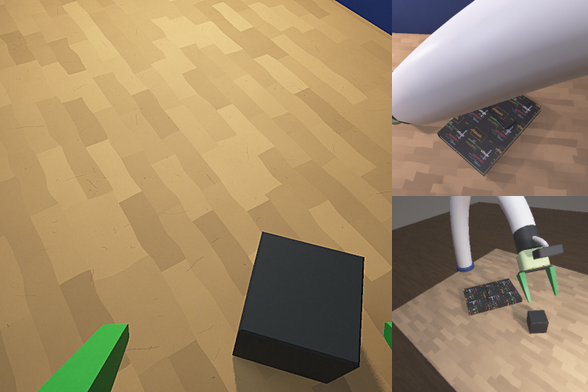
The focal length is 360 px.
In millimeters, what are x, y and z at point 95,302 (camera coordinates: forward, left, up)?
(209, 58, -61)

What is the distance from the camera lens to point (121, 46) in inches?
14.06

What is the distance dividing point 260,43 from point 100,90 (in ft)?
0.544

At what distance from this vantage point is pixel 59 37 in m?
0.367

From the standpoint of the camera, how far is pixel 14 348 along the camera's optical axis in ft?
0.645

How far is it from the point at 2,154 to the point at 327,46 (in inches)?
12.32

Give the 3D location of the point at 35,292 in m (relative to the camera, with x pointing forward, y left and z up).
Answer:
(0.214, 0.093, -0.057)

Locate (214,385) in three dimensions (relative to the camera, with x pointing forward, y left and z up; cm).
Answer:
(18.2, -1.0, -9.7)

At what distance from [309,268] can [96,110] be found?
8.72 inches

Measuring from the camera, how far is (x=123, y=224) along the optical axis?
0.239m

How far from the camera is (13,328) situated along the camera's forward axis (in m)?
0.203

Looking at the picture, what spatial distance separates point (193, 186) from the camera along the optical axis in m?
0.256

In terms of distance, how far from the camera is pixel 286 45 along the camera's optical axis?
35.4cm

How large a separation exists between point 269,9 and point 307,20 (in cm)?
4.5

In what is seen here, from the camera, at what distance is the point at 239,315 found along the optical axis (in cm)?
20.2

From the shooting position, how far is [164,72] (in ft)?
1.087

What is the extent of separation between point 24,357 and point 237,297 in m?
0.119

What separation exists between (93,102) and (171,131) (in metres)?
0.077
